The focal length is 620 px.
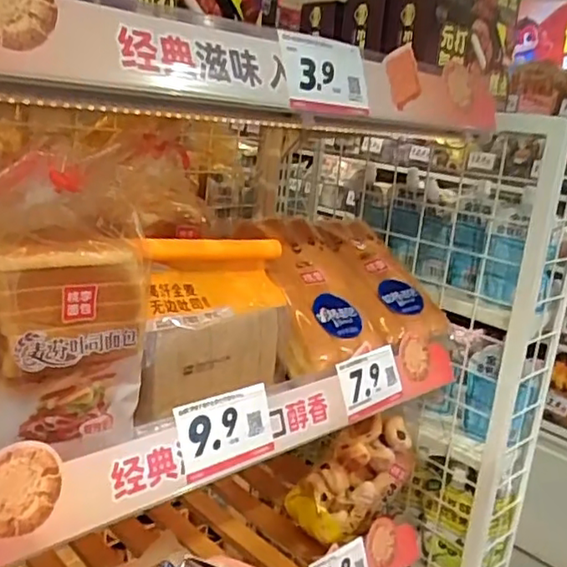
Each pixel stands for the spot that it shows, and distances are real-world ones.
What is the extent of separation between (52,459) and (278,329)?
0.268 m

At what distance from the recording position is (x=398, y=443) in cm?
80.2

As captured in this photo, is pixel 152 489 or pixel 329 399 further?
pixel 329 399

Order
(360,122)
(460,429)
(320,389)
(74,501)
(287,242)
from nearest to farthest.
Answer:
(74,501) < (360,122) < (320,389) < (287,242) < (460,429)

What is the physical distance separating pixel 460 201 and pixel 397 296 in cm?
15.0

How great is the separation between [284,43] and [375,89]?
0.093 meters

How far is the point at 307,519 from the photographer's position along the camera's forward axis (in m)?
0.784

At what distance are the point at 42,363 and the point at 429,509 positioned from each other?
0.643 m

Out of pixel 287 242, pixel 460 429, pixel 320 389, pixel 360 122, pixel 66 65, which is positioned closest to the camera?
pixel 66 65

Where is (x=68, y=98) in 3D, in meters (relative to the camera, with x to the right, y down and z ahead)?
(-0.124, -0.107, 0.360)

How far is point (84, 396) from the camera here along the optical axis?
46.7 centimetres

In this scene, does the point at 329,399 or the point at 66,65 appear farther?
the point at 329,399

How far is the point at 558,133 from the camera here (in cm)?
66.0

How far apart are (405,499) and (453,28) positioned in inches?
25.18

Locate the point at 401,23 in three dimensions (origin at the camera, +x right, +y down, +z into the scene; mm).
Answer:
(107, -235, 563)

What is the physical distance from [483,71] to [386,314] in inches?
11.07

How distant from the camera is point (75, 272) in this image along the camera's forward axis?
0.434m

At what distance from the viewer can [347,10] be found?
57.4cm

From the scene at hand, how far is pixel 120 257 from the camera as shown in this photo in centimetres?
45.6

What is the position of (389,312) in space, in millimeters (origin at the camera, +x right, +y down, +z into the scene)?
(124, 34, 730)

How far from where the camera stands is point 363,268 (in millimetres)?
774

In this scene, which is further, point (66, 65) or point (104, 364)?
point (104, 364)

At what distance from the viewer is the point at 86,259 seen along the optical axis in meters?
0.437
